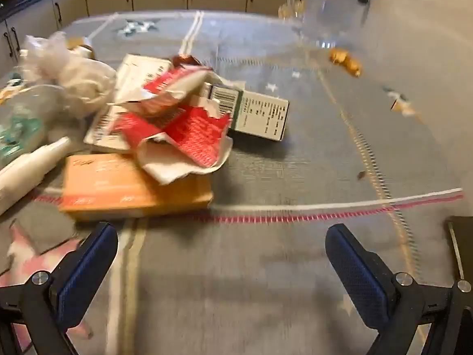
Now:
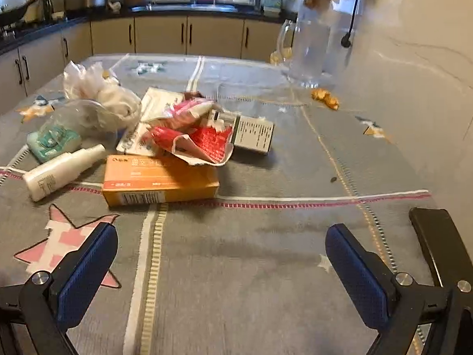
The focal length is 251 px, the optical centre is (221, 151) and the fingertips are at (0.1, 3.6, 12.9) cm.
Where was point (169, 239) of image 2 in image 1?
[147, 275]
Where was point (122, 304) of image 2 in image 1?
out of view
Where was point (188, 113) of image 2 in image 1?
[168, 95]
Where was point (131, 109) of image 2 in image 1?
[101, 86]
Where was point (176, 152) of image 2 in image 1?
[146, 158]
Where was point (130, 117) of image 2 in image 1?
[99, 99]
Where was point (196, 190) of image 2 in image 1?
[181, 205]
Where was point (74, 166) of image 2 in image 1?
[34, 170]
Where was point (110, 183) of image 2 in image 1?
[70, 199]
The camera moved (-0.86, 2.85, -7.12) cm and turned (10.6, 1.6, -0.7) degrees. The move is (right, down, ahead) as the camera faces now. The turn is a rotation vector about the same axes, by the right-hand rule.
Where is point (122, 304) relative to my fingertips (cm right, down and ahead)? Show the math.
In image 1: out of view, so can't triangulate
Estimated depth: about 14.0 cm
Right of the camera: about -6.9 cm
Down from the camera: about 10.6 cm
Offset = (right, down, depth) - fingertips = (-6.9, 10.6, 14.0) - (0.1, 3.6, 12.9) = (-7.0, 7.0, 1.1) cm
Between the fingers? no
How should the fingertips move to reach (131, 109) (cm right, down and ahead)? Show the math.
In image 1: (101, 86)
Lens distortion: too large to triangulate
Estimated depth: about 27.6 cm
Right of the camera: about -10.5 cm
Down from the camera: about -5.0 cm
Offset = (right, down, depth) - fingertips = (-10.5, -5.0, 27.6) - (0.1, 3.6, 12.9) = (-10.6, -8.6, 14.7) cm
Between the fingers? no
